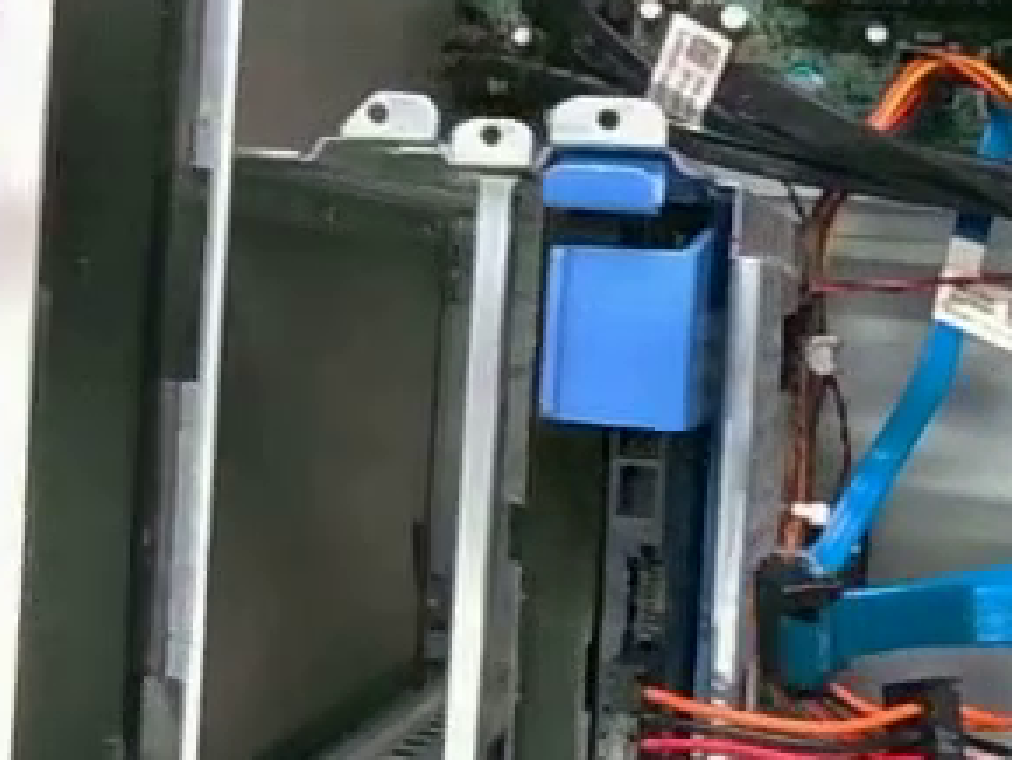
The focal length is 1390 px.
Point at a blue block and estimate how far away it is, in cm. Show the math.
Position in the image: (625, 309)
Edge pixels: (623, 427), (631, 248)
Size in the image = √((631 − 623)² + (427 − 248)²) = 179 px
Real size ≈ 2.6 cm
Depth = focal length × real size ÷ size in the image = 1390 × 2.6 ÷ 179 = 20.2 cm
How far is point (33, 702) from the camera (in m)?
0.206
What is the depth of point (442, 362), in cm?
37.2
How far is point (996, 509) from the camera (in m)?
0.351
